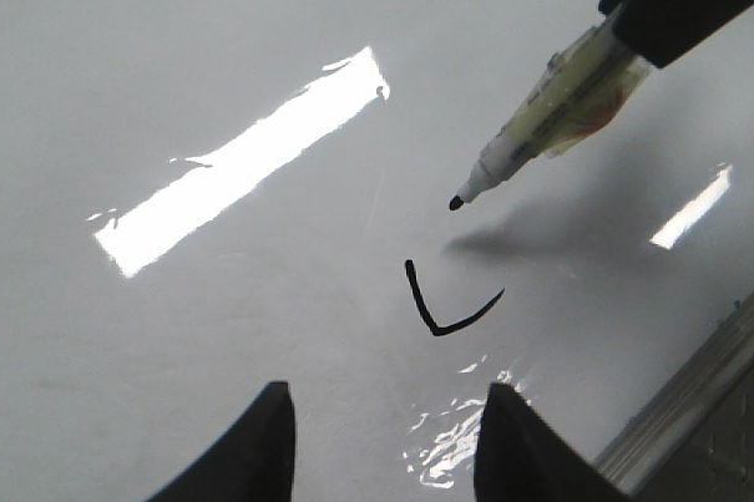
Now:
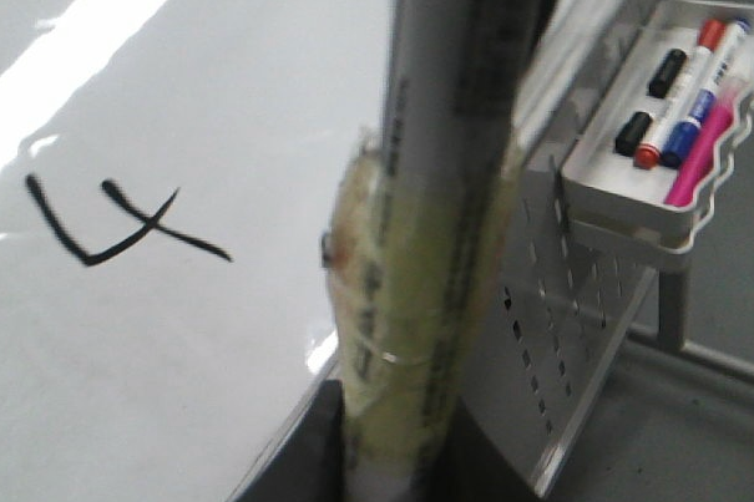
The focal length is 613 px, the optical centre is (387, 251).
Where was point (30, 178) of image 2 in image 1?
[407, 263]
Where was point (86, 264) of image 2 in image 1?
[435, 334]
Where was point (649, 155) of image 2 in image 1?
out of view
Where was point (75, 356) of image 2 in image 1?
[419, 402]
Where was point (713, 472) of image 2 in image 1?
out of view
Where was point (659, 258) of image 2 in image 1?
out of view
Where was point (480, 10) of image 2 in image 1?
moved
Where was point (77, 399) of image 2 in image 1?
[417, 435]
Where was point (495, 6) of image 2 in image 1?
moved
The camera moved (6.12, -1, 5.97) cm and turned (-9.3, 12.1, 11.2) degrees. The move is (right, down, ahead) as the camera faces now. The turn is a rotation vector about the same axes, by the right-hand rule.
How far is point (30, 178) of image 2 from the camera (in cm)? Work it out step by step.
Match in image 1: (407, 263)
Lens distortion: small
With the camera's turn undone = (407, 263) rotated by (9.3, -12.1, -11.2) degrees = (269, 171)
Parallax in x = 269 - 30 = 239 px
Pixels from centre = 269 - 387 = -118 px
Depth = (focal length × move right - pixels from centre × move ahead) / parallax = (613 × 6.12 - (-118) × 5.97) / 239 = (3751.56 - (-704.46)) / 239 = 4456.02 / 239 = 18.6 cm
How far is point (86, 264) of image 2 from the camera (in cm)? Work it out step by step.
Match in image 1: (435, 334)
Lens distortion: small
With the camera's turn undone = (435, 334) rotated by (9.3, -12.1, -11.2) degrees = (311, 236)
Parallax in x = 311 - 86 = 225 px
Pixels from centre = 311 - 387 = -76 px
Depth = (focal length × move right - pixels from centre × move ahead) / parallax = (613 × 6.12 - (-76) × 5.97) / 225 = (3751.56 - (-453.72)) / 225 = 4205.28 / 225 = 18.7 cm
